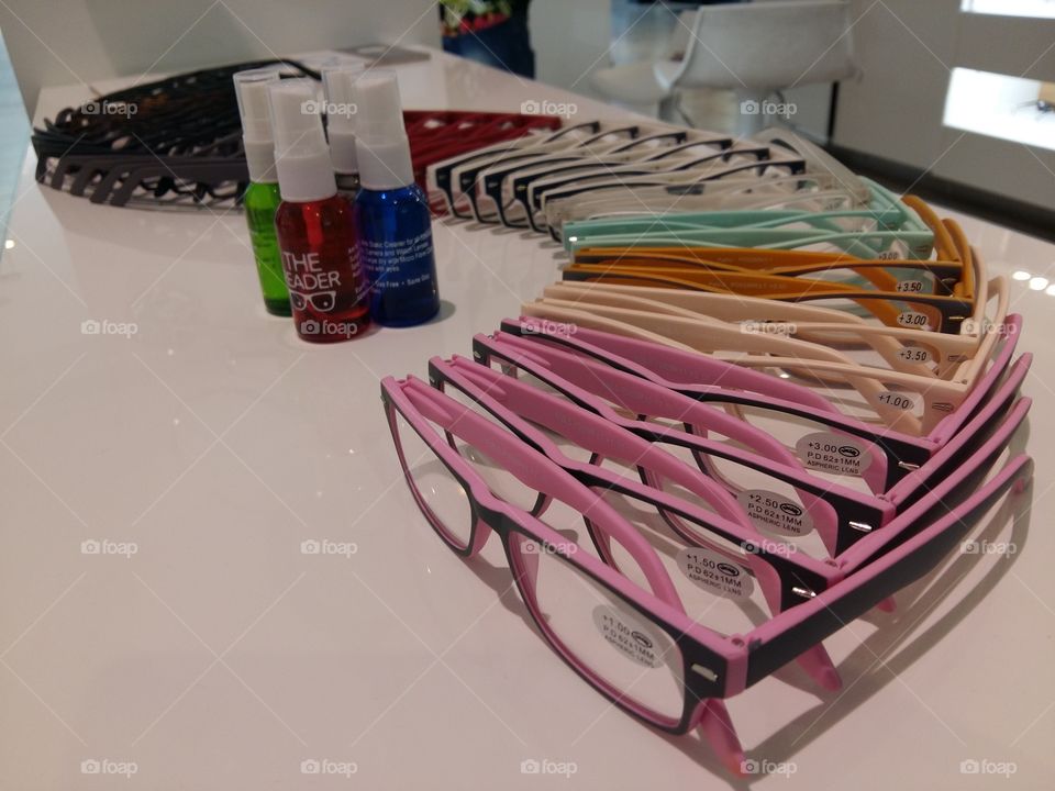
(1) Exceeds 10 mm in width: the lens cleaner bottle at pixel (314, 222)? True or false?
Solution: True
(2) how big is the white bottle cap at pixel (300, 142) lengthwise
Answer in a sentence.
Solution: The longest side of the white bottle cap at pixel (300, 142) is approximately 43 mm.
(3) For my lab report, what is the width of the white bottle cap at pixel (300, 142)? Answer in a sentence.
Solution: A gripper closing on the white bottle cap at pixel (300, 142) needs an opening of about 18 mm.
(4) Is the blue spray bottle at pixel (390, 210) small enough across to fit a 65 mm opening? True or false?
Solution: True
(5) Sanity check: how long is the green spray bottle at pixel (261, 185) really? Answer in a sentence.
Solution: The estimated length of the green spray bottle at pixel (261, 185) is 95 mm.
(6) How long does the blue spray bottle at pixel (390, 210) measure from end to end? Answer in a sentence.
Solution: The real-world length of the blue spray bottle at pixel (390, 210) comes to approximately 95 mm.
